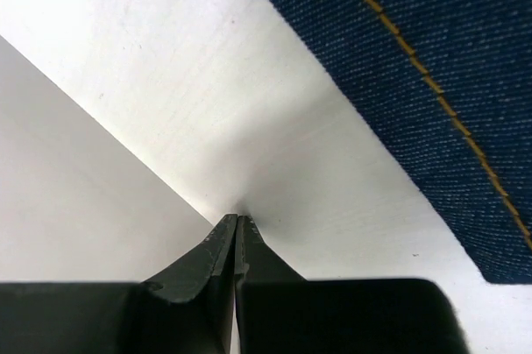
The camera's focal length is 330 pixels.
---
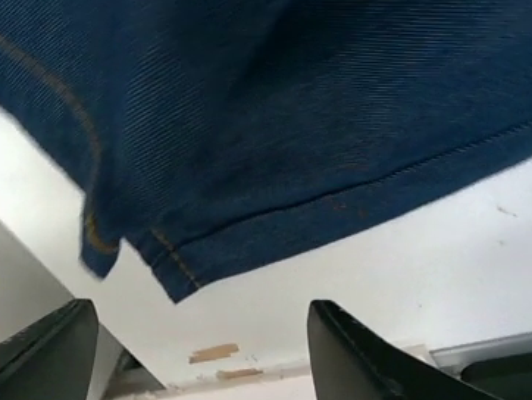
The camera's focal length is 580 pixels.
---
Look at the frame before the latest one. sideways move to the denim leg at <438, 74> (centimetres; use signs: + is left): -4.7
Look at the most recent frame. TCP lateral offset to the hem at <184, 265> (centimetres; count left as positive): 0.8
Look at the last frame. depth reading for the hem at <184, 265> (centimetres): 23.3
